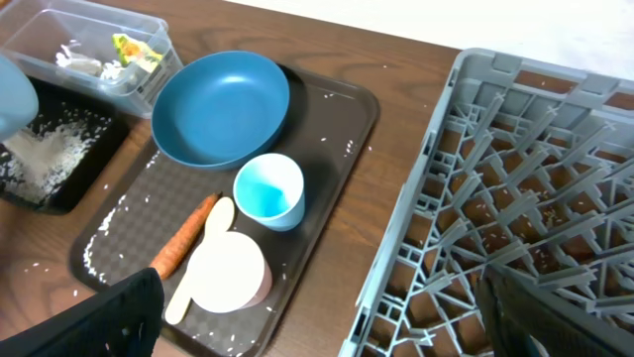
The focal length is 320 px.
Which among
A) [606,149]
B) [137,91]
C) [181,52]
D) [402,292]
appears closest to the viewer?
[402,292]

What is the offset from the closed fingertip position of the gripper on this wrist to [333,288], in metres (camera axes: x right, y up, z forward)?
(0.023, -0.094, 0.279)

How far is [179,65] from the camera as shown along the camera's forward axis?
51.9 cm

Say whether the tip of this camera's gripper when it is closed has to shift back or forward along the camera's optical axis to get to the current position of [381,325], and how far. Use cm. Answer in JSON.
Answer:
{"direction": "forward", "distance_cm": 24.5}

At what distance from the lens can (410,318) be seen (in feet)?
1.122

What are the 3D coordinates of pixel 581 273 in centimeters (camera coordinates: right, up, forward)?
(22.9, -8.2, 27.3)

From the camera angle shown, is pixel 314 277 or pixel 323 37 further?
pixel 323 37

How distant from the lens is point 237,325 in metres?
0.365

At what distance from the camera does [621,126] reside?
364mm

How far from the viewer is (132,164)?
48.4 cm

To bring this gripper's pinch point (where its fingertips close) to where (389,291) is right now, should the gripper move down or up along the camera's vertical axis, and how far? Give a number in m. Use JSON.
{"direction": "down", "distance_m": 0.092}

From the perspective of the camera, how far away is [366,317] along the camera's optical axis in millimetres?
278

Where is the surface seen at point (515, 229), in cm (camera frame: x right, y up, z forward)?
(23.4, -6.1, 37.1)

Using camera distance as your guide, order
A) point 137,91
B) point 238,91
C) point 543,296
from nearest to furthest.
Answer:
point 543,296, point 137,91, point 238,91

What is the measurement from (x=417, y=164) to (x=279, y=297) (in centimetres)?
21.6

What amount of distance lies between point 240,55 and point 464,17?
33.3cm

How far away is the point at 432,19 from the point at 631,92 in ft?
0.854

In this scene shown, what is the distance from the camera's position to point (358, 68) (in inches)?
20.15

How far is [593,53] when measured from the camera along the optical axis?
16.72 inches

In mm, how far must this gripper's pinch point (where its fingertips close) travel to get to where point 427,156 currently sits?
262

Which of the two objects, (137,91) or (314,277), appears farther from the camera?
(137,91)

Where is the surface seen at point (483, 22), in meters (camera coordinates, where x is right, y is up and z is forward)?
(0.241, 0.219, 0.451)

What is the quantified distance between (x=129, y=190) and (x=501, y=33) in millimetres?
580

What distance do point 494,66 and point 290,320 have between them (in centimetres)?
38.1

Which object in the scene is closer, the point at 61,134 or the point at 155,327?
the point at 155,327

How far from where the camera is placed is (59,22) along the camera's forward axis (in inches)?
23.41

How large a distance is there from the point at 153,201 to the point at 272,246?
189mm
